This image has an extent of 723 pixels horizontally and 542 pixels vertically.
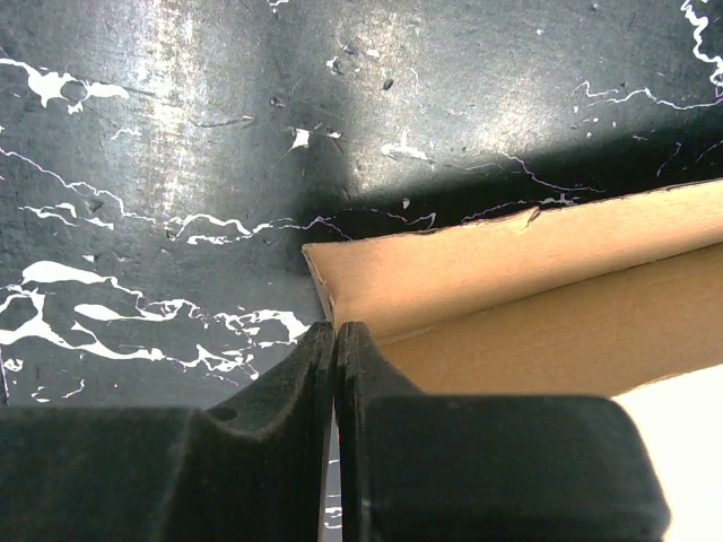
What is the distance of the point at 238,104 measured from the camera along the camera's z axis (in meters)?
0.14

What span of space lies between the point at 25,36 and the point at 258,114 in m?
0.06

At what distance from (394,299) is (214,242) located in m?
0.07

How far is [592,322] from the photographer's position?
16.2cm

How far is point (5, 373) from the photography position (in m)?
0.17

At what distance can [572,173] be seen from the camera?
16.3 cm

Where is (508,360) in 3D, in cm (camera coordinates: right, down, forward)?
(5.3, 3.1, 15.9)

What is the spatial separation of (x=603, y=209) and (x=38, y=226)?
0.20 meters

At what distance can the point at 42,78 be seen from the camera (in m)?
0.13

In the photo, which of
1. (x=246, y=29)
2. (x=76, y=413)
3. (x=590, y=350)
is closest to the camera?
(x=76, y=413)

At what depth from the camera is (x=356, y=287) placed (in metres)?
0.16

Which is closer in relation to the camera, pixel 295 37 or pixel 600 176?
pixel 295 37

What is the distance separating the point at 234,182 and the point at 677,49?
153 mm

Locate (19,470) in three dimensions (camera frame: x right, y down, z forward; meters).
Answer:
(-0.023, 0.013, 0.030)

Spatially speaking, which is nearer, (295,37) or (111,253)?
(295,37)

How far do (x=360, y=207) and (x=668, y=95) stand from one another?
0.373 feet

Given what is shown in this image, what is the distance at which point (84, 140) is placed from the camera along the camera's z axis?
135 millimetres

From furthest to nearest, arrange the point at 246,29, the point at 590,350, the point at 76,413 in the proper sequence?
the point at 590,350, the point at 246,29, the point at 76,413

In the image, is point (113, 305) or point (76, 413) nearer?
point (76, 413)

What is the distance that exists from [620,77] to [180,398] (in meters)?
0.21

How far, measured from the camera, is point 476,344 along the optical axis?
16.7cm

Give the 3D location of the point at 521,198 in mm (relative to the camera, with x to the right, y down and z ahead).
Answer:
(59, -29, 165)

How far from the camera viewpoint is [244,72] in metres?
0.13
